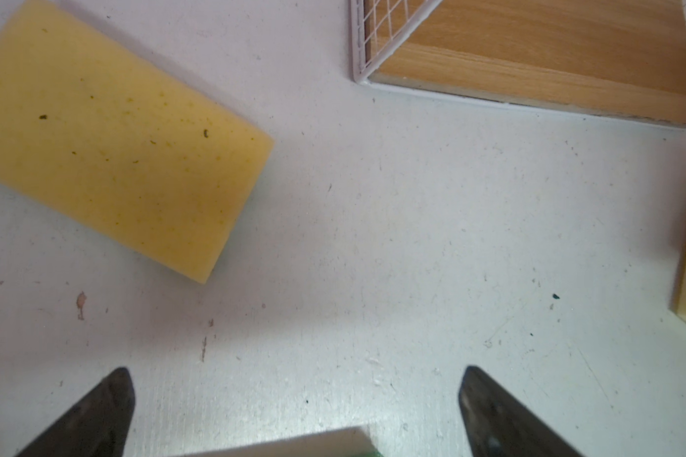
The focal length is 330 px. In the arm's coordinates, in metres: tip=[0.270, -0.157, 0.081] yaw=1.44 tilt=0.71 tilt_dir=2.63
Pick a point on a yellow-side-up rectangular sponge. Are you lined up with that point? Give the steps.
Yellow-side-up rectangular sponge: pixel (63, 116)
Going straight down, the gripper lands at: (251, 337)
Offset right in the image ≈ -0.081 m
Offset up in the image ≈ 0.087 m
Image right, in the arm's axes = (cos(yaw), sin(yaw)) = (cos(1.44), sin(1.44)) = (0.130, 0.991)
Image up, in the arm's axes = (-sin(yaw), cos(yaw)) = (-0.991, 0.130)
Move = offset right × image right + offset up × image up = -0.081 × (0.130, 0.991) + 0.087 × (-0.991, 0.130) = (-0.097, -0.069) m
Target = tip + move = (0.270, -0.157) + (-0.097, -0.069) = (0.173, -0.226) m
Distance to move = √((-0.097)² + (-0.069)²) = 0.119 m
Lined up (within 0.02 m)? 0.119 ≥ 0.02, so no
